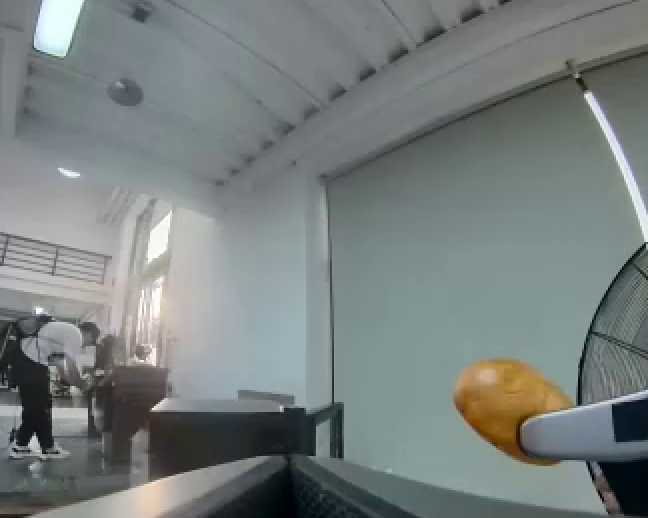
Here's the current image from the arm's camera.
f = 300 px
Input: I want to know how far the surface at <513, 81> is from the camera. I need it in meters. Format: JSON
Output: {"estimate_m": 1.666}
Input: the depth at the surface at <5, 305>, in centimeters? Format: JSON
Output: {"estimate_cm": 331.3}
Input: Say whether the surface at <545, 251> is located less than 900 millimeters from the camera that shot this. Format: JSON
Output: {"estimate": false}
